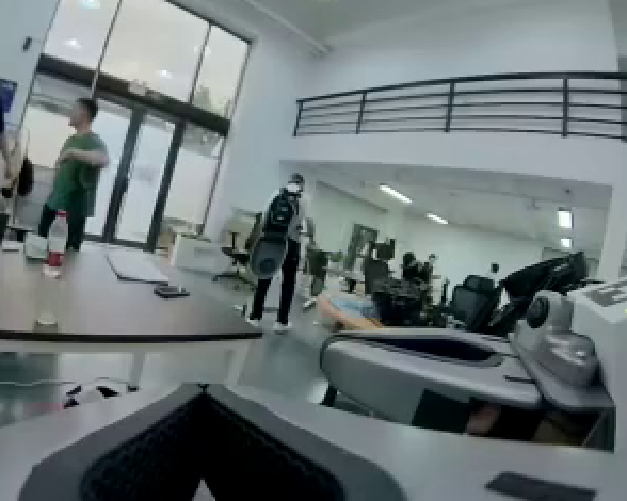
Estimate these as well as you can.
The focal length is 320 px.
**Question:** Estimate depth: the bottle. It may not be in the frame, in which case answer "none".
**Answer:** 0.81 m

